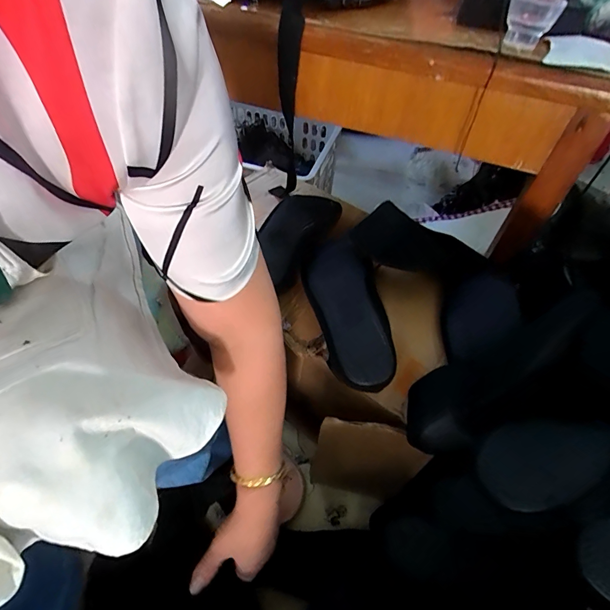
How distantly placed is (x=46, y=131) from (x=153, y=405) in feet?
0.60

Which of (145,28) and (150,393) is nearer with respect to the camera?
(145,28)

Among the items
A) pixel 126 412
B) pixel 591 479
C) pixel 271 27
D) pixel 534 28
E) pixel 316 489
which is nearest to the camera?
pixel 126 412

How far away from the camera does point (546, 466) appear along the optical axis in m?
0.31

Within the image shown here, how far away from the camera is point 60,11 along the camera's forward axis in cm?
14.5

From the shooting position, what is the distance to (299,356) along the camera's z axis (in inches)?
19.75

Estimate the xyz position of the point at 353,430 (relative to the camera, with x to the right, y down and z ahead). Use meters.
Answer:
(0.060, 0.154, 0.444)

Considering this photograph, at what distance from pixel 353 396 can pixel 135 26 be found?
429 mm

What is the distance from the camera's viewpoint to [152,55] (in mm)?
167

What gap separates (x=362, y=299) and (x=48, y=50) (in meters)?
0.34

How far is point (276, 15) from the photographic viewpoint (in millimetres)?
450

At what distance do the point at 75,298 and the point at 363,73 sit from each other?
0.43 metres

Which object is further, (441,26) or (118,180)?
(441,26)

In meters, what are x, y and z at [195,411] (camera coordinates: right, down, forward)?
(-0.088, 0.086, 0.293)

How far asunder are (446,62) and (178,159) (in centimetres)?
36.3

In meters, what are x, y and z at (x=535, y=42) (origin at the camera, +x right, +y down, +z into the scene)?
(0.267, -0.305, 0.420)

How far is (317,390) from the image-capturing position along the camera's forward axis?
0.54 metres

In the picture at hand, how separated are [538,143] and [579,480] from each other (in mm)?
383

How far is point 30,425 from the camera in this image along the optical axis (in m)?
0.22

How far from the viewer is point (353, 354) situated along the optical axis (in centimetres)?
40.6

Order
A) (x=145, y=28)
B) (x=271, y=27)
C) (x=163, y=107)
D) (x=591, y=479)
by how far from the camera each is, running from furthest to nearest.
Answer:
(x=271, y=27), (x=591, y=479), (x=163, y=107), (x=145, y=28)

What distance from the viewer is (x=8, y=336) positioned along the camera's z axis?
9.69 inches

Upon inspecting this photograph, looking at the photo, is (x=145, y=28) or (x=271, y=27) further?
(x=271, y=27)
